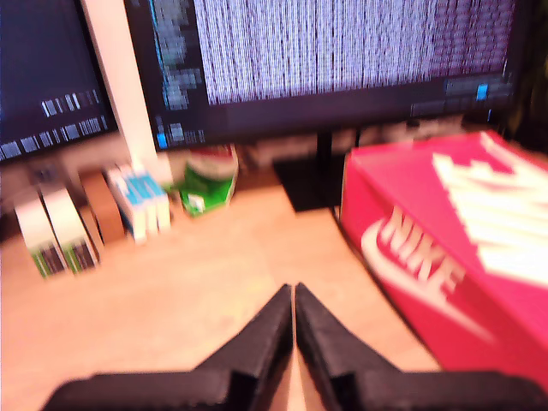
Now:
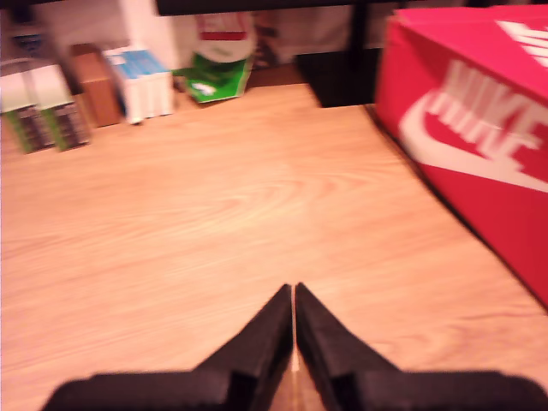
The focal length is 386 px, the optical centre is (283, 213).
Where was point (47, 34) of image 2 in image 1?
[60, 165]
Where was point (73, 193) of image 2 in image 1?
[91, 317]
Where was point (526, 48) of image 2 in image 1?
[449, 196]
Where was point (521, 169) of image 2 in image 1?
[446, 301]
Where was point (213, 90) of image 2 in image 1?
[204, 202]
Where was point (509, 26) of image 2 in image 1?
[440, 165]
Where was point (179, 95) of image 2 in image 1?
[174, 207]
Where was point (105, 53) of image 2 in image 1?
[110, 177]
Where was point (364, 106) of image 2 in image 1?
[332, 211]
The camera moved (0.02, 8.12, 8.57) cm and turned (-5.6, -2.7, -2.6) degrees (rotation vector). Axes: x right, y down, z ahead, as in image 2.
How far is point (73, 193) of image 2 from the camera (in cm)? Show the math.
Match in image 1: (91, 317)
Lens distortion: small
Corrected for the turn = (91, 317) rotated by (5.6, 2.7, 2.6) degrees = (113, 268)
Disparity in y = 268 − 193 = 75 px
Pixels from centre = 268 − 213 = 55 px
Depth = (focal length × move down − pixels from centre × move ahead) / disparity = (386 × 8.12 − 55 × 8.57) / 75 = (3134.32 − 471.35) / 75 = 2662.97 / 75 = 35.5 cm
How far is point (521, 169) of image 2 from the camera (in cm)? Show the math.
Match in image 1: (446, 301)
Lens distortion: small
Corrected for the turn = (446, 301) rotated by (5.6, 2.7, 2.6) degrees = (461, 271)
Disparity in y = 271 − 169 = 102 px
Pixels from centre = 271 − 213 = 58 px
Depth = (focal length × move down − pixels from centre × move ahead) / disparity = (386 × 8.12 − 58 × 8.57) / 102 = (3134.32 − 497.06) / 102 = 2637.26 / 102 = 25.9 cm
